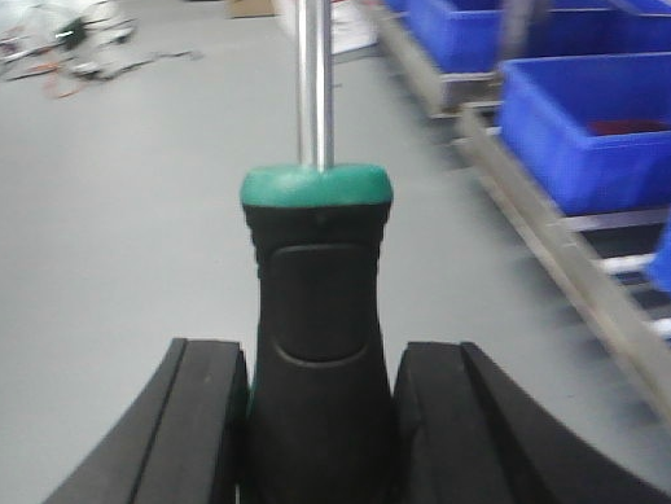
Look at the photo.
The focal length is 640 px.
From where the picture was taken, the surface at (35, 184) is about 2.04 metres away.
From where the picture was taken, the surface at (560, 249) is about 1.17 metres away.
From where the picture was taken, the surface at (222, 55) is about 2.71 metres away.
